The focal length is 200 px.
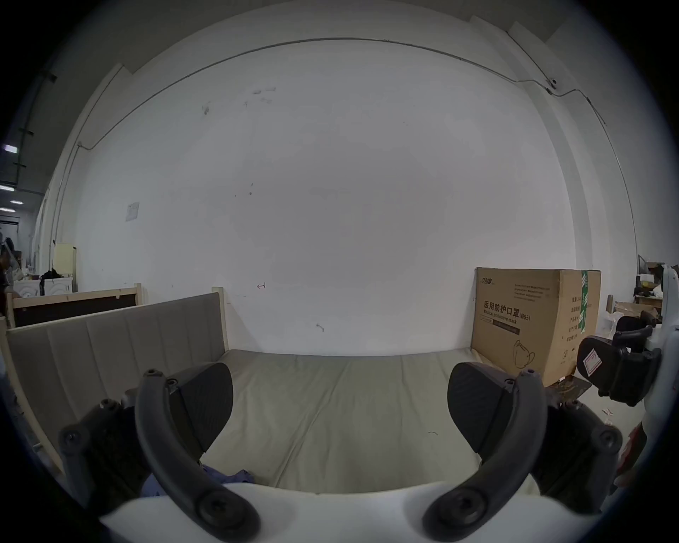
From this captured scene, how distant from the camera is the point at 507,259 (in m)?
1.013

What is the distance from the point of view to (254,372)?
0.818 meters

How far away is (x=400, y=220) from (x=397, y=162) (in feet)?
1.162

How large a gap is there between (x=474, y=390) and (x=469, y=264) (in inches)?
47.27

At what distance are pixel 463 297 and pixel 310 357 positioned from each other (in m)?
0.941

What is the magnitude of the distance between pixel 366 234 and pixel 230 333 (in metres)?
0.997

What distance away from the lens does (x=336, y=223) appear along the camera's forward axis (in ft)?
3.432

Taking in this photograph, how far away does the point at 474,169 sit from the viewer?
100.6 cm

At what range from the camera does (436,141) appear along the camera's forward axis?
1.010 metres

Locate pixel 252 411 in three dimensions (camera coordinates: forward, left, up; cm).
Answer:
(53.3, 29.4, -47.1)

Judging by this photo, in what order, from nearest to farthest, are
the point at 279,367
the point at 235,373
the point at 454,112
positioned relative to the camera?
the point at 235,373 < the point at 279,367 < the point at 454,112

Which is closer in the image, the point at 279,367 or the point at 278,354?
the point at 279,367

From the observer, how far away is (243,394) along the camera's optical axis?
0.626 meters

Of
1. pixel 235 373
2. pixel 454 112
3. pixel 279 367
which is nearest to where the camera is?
pixel 235 373

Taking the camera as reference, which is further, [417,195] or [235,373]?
[417,195]

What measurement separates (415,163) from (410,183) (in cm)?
14.9

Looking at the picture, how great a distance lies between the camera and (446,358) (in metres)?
0.929

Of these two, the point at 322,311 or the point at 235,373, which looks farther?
the point at 322,311

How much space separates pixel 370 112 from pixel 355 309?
123.5 centimetres

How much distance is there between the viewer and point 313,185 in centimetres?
104.5

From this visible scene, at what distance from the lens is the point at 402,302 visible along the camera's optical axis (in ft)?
3.429

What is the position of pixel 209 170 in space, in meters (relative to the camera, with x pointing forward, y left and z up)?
(1.064, 0.882, 0.688)

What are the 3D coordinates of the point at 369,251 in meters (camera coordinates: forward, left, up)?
(1.044, -0.153, 0.108)
